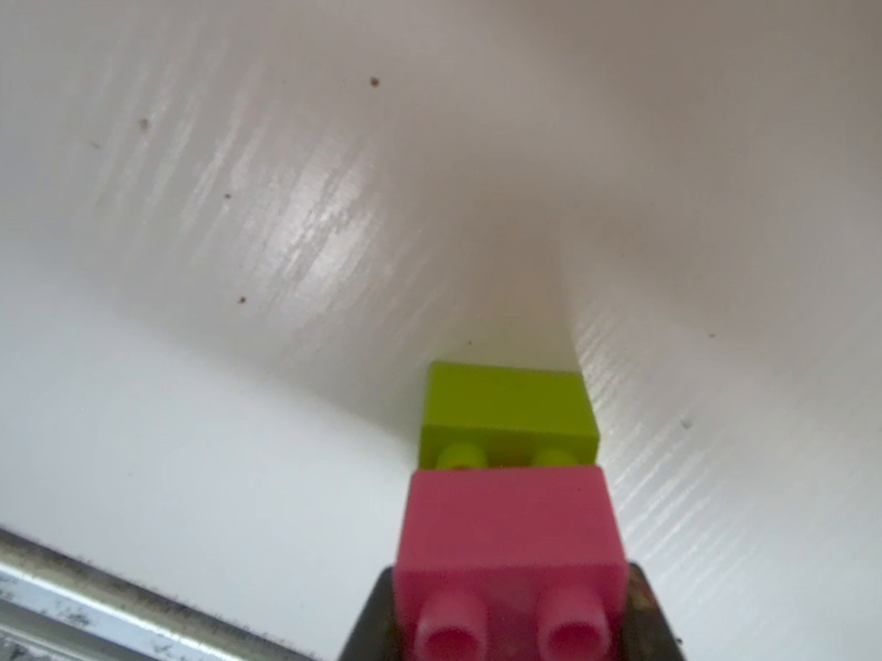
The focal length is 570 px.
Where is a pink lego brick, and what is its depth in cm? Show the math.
Location: (512, 565)
Edges: (397, 615), (622, 608)
Apparent size = √((622 − 397)² + (615 − 608)²) = 225 px
Actual size ≈ 3.0 cm
Distance = focal length × actual size ÷ apparent size = 570 × 3.0 ÷ 225 = 7.6 cm
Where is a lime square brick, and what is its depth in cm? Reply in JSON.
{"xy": [501, 416], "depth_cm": 10.4}
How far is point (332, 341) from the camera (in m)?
0.115
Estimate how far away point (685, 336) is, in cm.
12.2
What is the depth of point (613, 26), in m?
0.100
